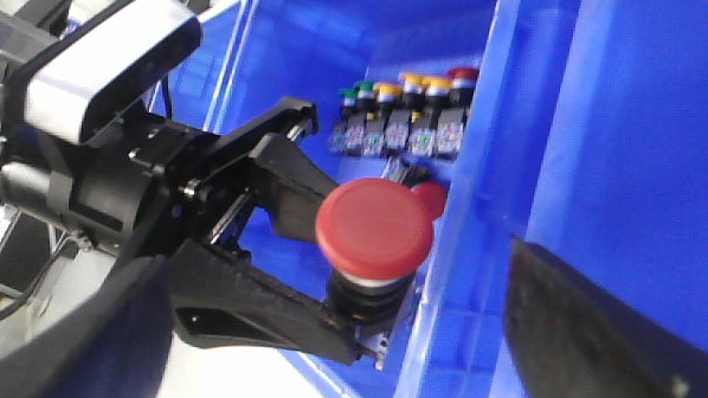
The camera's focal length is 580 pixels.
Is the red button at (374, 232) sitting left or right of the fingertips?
Right
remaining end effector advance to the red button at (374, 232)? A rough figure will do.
0.07 meters
